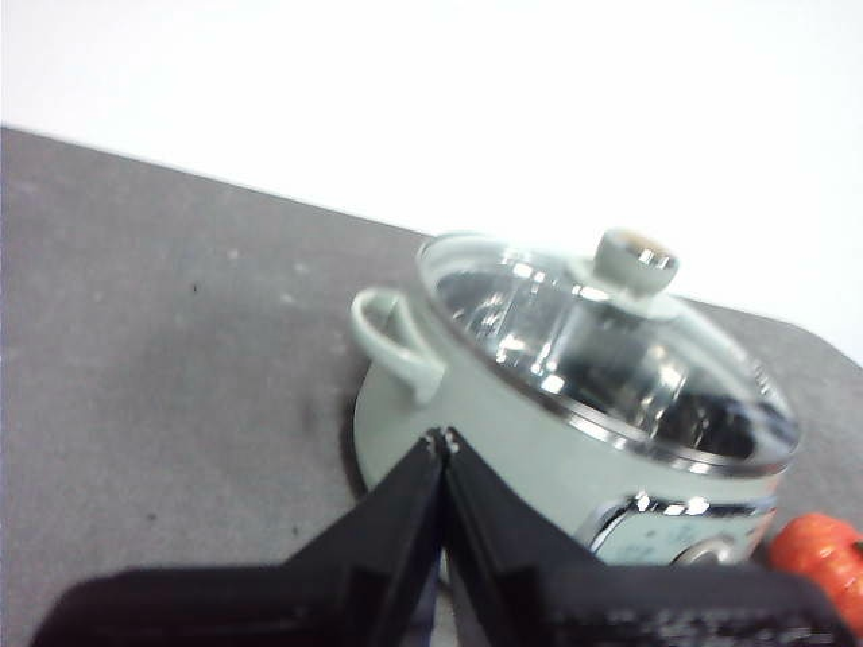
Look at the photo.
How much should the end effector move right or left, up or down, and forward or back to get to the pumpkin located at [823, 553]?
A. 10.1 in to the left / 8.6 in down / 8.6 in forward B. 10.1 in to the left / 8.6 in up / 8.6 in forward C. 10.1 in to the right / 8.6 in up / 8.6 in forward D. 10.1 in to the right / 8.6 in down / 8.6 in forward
D

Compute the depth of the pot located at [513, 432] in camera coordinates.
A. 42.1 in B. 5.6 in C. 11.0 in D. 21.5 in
C

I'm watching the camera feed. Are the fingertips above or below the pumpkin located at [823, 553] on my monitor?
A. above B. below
A

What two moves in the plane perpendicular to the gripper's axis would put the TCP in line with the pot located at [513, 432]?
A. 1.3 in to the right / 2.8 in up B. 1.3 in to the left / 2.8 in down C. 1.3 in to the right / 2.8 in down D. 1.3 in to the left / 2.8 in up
C

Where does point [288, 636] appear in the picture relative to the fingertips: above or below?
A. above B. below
B

